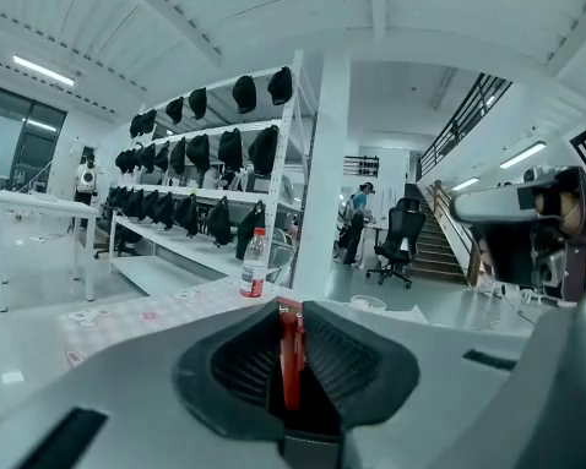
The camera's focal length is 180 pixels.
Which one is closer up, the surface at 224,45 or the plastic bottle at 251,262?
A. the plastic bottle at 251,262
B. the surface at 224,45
A
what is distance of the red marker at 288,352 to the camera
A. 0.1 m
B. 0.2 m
A
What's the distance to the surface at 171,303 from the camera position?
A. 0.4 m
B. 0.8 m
A
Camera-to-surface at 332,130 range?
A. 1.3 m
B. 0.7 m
A
